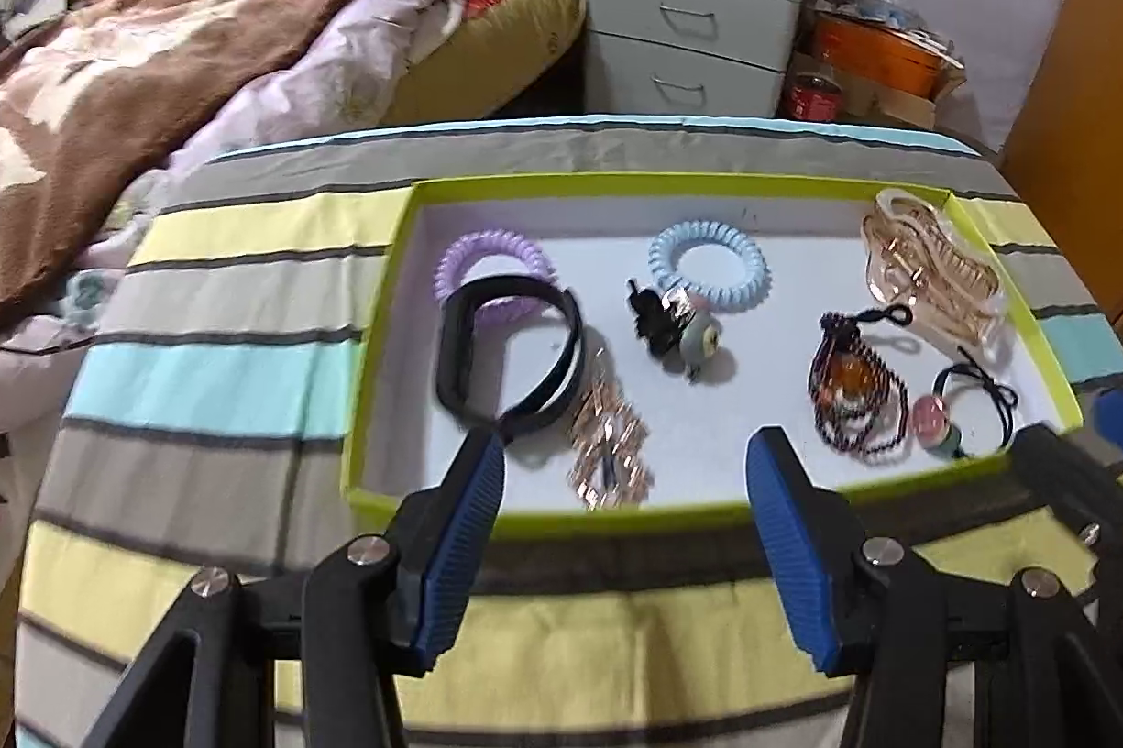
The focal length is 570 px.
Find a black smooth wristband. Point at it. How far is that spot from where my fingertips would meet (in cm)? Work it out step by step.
Where the fingertips would meet: pixel (621, 442), depth: about 13.1 cm
Black smooth wristband: pixel (546, 402), depth: about 18.8 cm
Ahead = object depth - fingertip depth = 18.8 - 13.1 = 5.7 cm
Right of the fingertips: about -2.5 cm
Down from the fingertips: about 0.2 cm
Total distance = sqrt(ahead^2 + right^2 + down^2) = sqrt(5.7^2 + (-2.5)^2 + 0.2^2) = 6.2 cm
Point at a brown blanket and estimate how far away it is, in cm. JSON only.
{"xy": [159, 80], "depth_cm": 46.5}
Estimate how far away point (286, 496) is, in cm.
17.0
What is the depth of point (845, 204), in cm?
27.2
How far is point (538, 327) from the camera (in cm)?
22.9
